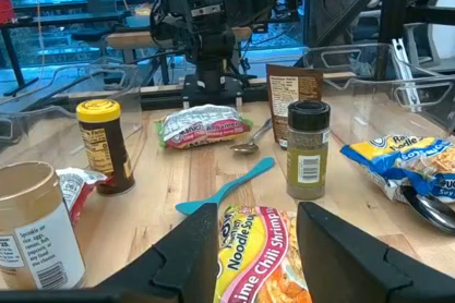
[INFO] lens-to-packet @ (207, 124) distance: 54cm
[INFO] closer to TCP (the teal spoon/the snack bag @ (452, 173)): the teal spoon
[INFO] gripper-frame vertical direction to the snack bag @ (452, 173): down
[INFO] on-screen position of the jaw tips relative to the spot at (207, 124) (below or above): below
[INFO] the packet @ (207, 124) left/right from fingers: left 5cm
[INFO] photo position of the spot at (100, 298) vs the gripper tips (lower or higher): lower
